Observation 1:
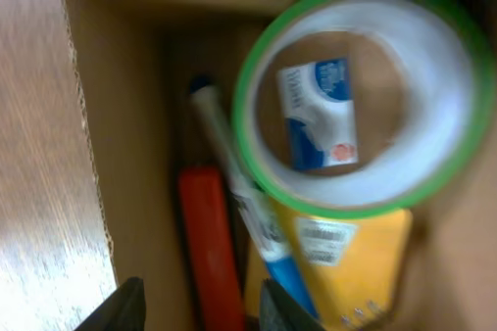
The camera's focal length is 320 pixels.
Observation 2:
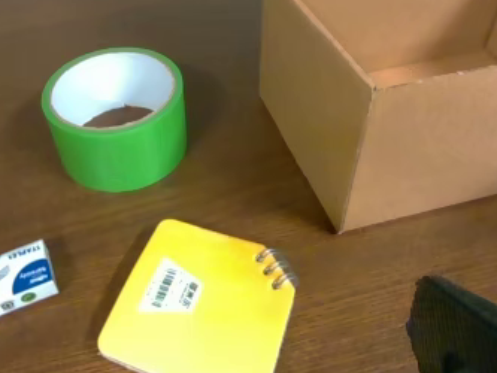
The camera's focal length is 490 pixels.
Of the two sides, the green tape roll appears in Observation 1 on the right.
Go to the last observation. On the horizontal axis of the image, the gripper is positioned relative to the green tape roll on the right.
